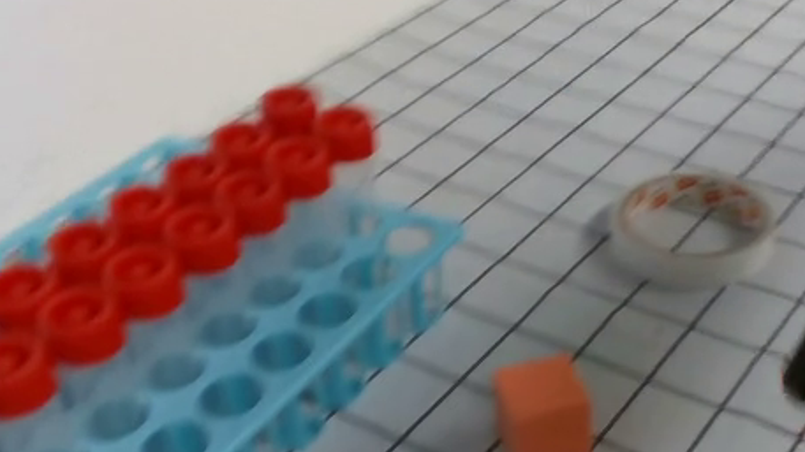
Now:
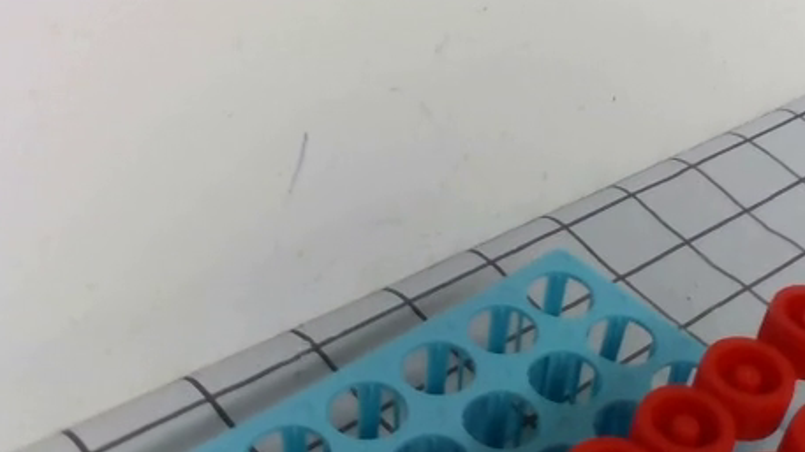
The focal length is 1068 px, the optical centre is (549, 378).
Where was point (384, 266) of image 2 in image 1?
[58, 196]
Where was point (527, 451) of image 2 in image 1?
hidden
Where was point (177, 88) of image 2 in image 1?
out of view
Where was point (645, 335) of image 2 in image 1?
hidden
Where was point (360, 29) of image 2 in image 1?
out of view
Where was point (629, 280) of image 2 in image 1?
hidden
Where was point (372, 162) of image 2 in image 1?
[13, 114]
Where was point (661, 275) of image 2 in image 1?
hidden
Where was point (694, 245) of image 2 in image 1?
hidden
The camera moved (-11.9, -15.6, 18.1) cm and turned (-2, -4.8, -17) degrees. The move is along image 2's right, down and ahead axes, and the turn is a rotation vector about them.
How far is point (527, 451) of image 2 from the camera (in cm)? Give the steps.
Match in image 1: hidden, so can't triangulate
Estimated depth ~ 35.9 cm
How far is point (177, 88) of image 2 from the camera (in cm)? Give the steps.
Match in image 1: out of view, so can't triangulate
Estimated depth ~ 36.6 cm
